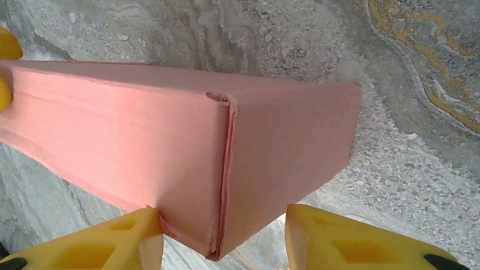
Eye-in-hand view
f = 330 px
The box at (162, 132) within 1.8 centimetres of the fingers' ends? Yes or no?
No.

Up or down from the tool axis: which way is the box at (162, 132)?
Up.

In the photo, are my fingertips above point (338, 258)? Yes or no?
Yes.

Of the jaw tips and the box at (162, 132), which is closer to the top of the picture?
The box at (162, 132).

